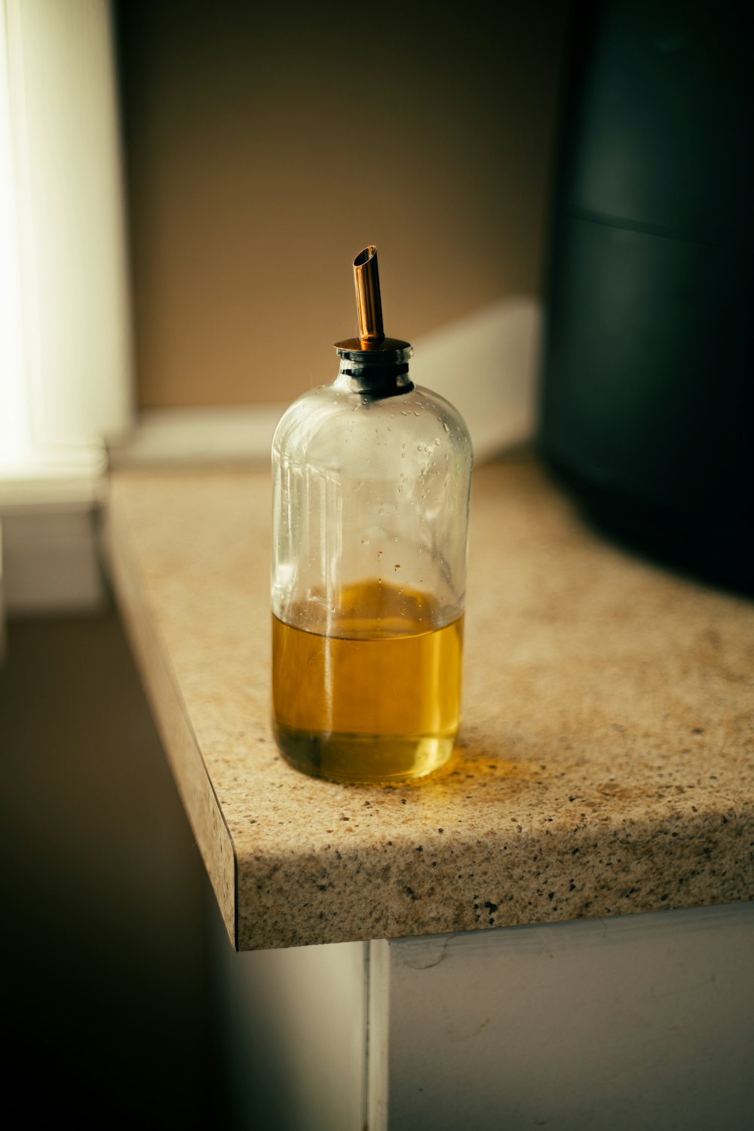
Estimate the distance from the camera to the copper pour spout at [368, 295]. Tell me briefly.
67.3 cm, roughly.
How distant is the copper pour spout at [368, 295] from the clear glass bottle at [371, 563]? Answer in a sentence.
It's about 10.7 cm.
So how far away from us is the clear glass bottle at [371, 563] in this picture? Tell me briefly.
71.4 cm, roughly.
